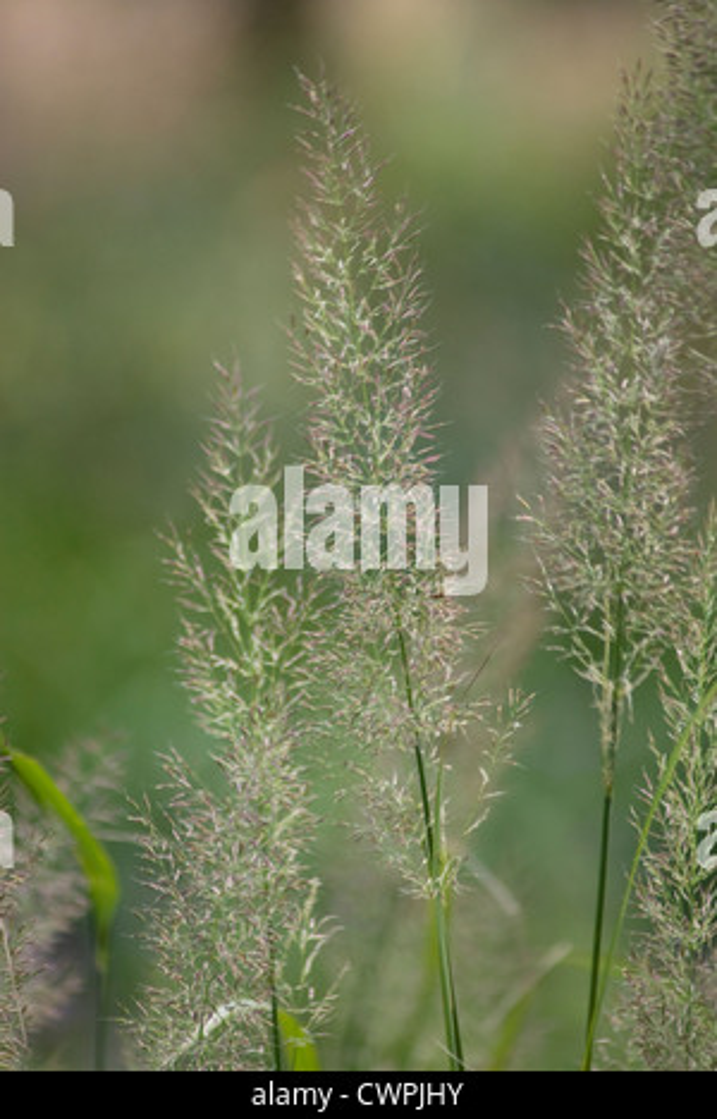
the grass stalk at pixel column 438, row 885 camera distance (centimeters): 67
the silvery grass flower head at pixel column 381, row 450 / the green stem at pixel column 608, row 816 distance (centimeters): 13
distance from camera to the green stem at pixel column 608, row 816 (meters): 0.68
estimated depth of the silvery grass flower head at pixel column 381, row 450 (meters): 0.68
